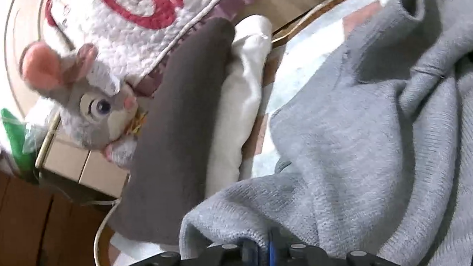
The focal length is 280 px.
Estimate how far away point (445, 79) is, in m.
0.171
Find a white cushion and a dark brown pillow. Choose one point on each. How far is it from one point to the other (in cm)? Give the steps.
White cushion: pixel (243, 94), depth ~ 41.3 cm
Dark brown pillow: pixel (179, 145), depth ~ 34.0 cm
Difference across the image ~ 11.6 cm
Depth difference = 41.3 - 34.0 = 7.3 cm
Straight-line distance = sqrt(difference across the image**2 + depth difference**2) = sqrt(11.6**2 + 7.3**2) = 13.7 cm
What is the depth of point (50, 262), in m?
0.500
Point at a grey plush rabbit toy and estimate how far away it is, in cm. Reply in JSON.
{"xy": [95, 101], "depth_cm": 52.4}
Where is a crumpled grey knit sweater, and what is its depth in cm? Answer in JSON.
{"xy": [357, 153], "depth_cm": 18.5}
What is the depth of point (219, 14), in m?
0.466
